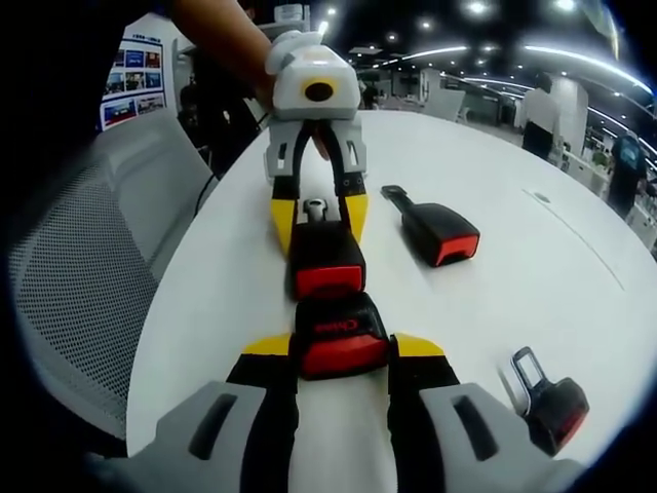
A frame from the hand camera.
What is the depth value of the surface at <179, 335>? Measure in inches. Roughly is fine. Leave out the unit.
5
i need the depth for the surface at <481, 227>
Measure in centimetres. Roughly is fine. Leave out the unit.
23
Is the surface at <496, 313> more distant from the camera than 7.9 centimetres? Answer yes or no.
yes
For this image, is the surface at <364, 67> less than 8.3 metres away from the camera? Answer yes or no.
yes
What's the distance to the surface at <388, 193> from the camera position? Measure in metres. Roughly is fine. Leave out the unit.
0.29
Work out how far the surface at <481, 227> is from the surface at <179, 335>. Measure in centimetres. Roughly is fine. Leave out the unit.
35
